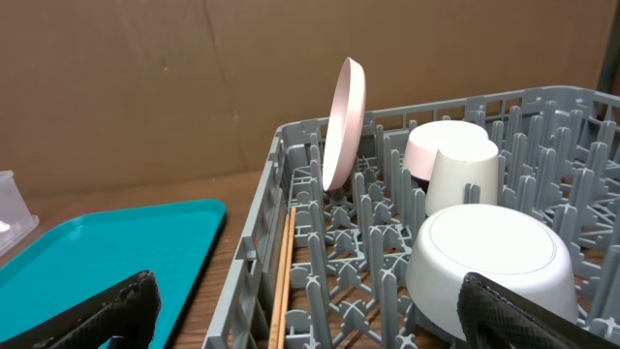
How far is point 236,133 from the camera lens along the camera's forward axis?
617 mm

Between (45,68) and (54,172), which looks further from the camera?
(54,172)

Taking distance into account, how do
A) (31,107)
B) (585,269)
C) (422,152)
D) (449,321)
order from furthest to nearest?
(31,107) > (422,152) > (585,269) > (449,321)

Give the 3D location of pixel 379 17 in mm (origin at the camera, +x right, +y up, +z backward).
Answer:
(120, 259, -522)

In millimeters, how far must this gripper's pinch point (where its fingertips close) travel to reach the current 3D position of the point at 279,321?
203

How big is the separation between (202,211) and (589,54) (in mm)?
709

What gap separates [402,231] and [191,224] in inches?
12.50

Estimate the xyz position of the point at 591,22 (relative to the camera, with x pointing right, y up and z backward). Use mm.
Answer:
(469, 248, -515)

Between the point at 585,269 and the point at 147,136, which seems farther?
the point at 147,136

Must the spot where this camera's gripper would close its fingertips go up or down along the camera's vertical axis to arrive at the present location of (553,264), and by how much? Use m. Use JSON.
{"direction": "down", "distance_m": 0.023}

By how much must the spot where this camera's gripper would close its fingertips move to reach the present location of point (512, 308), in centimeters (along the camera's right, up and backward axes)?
(4.7, 0.4, 2.4)

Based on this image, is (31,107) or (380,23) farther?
(31,107)

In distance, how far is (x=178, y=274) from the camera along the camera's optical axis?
38.8 centimetres

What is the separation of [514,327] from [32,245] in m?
0.627

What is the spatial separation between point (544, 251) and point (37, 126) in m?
0.830

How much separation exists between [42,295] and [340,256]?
0.378 m

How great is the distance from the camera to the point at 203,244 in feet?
1.433

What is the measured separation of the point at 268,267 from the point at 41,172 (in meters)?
0.664

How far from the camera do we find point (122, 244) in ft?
1.534

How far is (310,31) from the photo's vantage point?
1.751 ft

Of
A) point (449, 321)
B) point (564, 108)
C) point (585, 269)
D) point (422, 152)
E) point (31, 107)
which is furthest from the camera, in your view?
point (31, 107)

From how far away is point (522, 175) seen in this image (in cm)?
40.1

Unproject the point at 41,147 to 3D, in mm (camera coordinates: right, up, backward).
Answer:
(-553, 53, -647)

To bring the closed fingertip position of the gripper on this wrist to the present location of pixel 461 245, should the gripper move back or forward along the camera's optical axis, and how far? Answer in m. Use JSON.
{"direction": "forward", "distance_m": 0.128}

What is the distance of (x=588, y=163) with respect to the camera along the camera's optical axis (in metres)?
0.405

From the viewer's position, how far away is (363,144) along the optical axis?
0.561m

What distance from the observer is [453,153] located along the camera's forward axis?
316 mm
